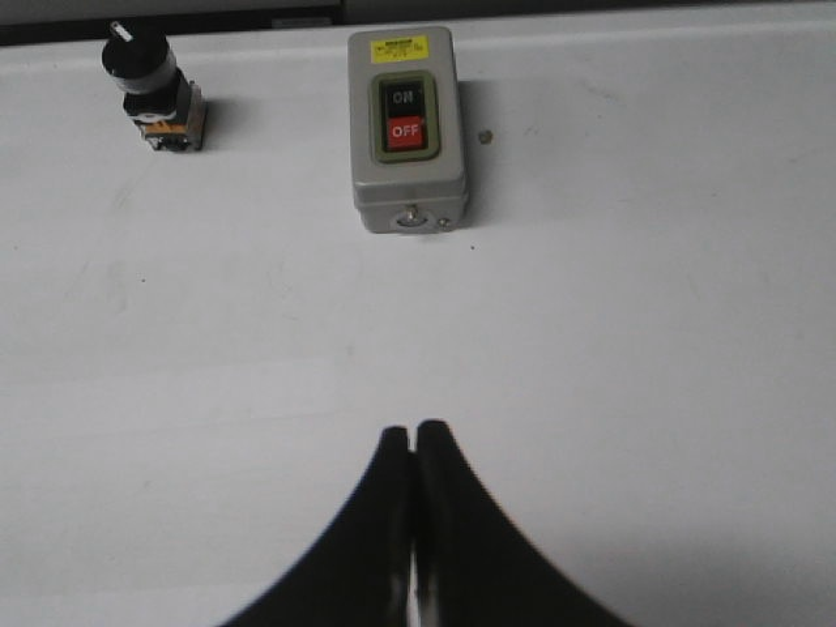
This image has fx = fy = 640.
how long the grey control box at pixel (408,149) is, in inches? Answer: It's about 4.3 in long.
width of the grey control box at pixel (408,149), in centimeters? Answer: Somewhere near 5.7 cm.
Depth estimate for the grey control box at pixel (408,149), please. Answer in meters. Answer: 0.321 m, roughly.
